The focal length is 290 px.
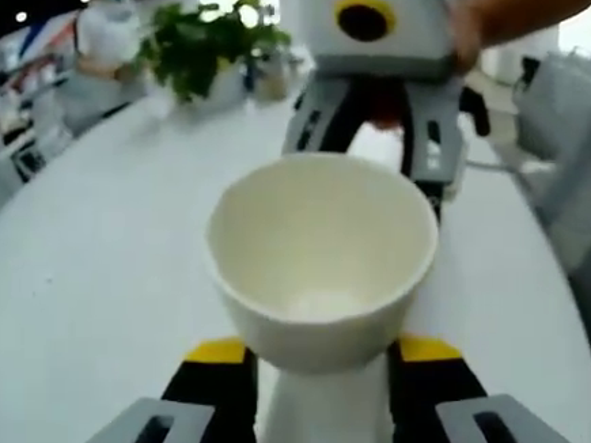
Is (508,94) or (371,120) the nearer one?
(371,120)

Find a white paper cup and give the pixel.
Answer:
(322,264)

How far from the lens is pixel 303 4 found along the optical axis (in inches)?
4.45

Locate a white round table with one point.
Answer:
(68, 287)

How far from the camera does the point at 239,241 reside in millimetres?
100

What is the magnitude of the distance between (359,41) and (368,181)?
0.072 meters

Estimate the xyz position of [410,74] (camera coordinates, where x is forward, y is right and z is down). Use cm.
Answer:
(13.0, 6.0, -7.8)

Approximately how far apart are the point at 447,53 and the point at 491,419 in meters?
0.148

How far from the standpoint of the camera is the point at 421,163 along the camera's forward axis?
13.0cm

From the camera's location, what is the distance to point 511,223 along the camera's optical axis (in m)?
0.253

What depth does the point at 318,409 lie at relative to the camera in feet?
0.525

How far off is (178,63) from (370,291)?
63.1 cm

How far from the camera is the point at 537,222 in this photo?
0.246 meters

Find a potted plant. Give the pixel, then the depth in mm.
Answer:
[205,40], 485 mm

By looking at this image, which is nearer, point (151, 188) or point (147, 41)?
point (151, 188)

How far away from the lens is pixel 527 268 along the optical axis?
20.7 cm

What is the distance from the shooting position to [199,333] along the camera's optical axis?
216mm

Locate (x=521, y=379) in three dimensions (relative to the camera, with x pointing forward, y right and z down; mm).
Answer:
(137, 159, 117)

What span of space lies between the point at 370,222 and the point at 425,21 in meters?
0.094
